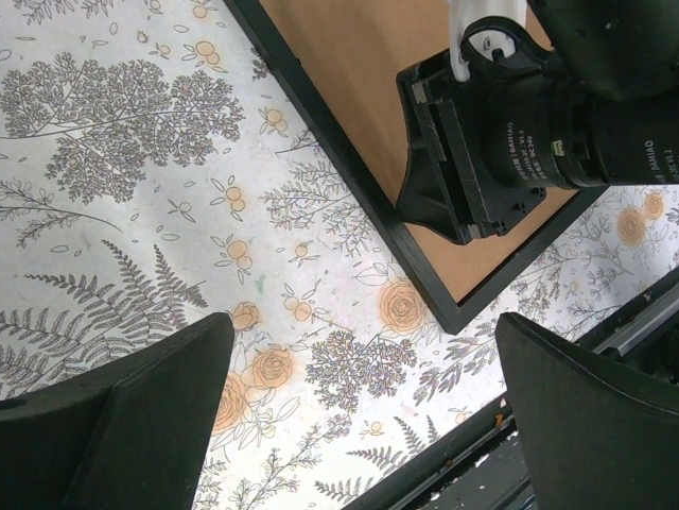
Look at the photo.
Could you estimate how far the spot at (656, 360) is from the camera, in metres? Roughly 0.419 m
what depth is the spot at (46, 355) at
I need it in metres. Roughly 0.269 m
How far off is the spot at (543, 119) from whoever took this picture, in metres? Roughly 0.188 m
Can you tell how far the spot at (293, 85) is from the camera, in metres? Roughly 0.310 m
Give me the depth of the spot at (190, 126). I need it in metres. Roughly 0.299 m
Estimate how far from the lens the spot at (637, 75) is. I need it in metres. Roughly 0.131 m
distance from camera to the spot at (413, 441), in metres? Roughly 0.341 m
